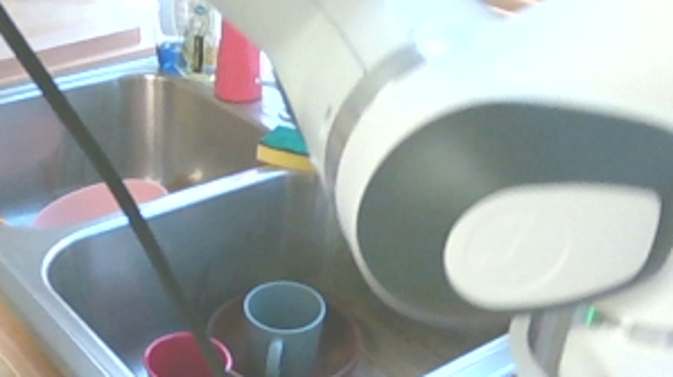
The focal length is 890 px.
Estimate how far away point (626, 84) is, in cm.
27.8
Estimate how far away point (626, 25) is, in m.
0.28
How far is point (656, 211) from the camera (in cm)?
28.3
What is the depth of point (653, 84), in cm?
27.8
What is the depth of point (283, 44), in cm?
36.9
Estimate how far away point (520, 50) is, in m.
0.28
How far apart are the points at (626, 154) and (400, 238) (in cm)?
7.2
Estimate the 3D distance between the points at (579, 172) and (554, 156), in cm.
0.9
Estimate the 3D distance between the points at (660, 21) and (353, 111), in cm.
9.9
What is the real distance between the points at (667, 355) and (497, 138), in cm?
12.9
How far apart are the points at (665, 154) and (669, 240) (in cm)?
3.2
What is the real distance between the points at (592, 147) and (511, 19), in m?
0.06
